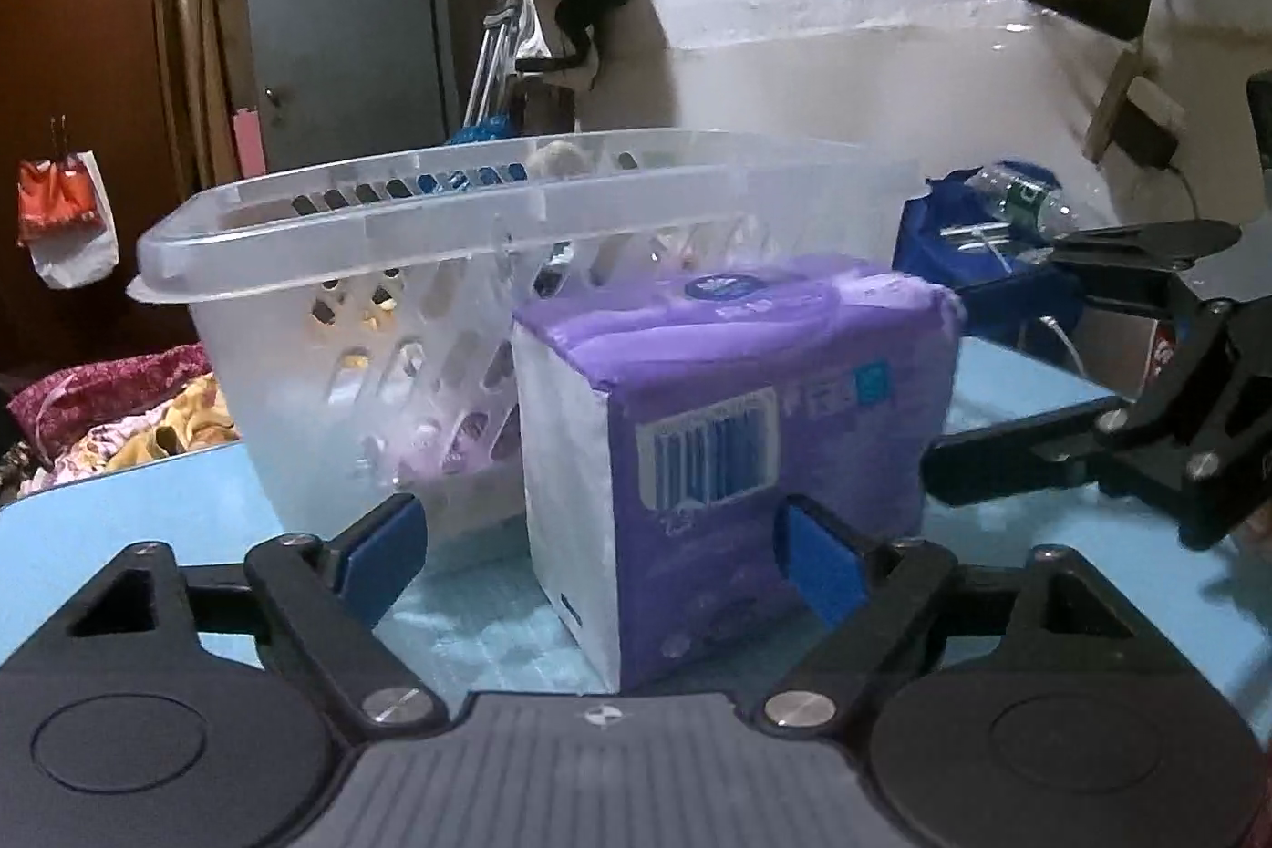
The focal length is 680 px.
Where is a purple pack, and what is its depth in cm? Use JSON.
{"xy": [680, 404], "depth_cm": 14.2}
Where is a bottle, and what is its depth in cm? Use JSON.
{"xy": [1015, 198], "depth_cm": 66.6}
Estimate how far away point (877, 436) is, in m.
0.17
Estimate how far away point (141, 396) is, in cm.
96.1
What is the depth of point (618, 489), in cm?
14.2
